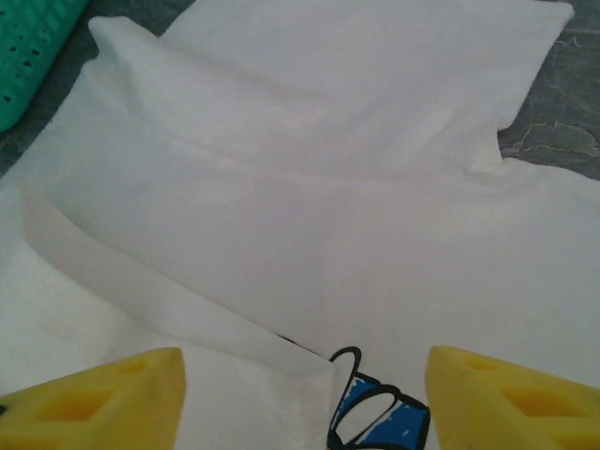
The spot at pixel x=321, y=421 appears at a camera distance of 0.15 metres.
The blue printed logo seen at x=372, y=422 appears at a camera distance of 0.14 metres.
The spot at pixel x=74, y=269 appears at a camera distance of 0.18 metres.
